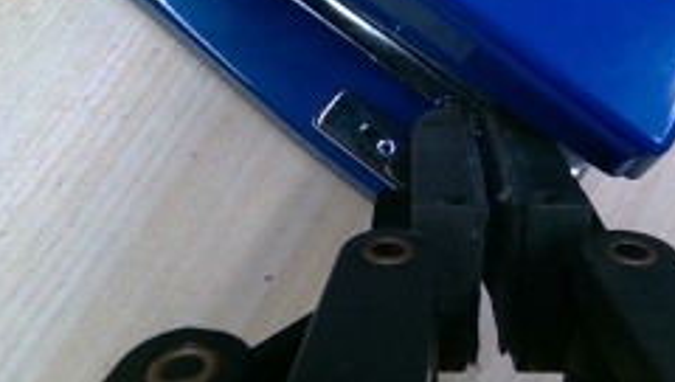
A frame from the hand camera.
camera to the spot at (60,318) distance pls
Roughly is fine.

approximately 125 millimeters

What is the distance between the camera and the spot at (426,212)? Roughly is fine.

approximately 77 millimeters

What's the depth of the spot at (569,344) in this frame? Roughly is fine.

approximately 78 millimeters

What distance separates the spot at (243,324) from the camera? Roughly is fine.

approximately 125 millimeters

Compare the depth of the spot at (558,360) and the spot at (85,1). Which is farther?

the spot at (85,1)

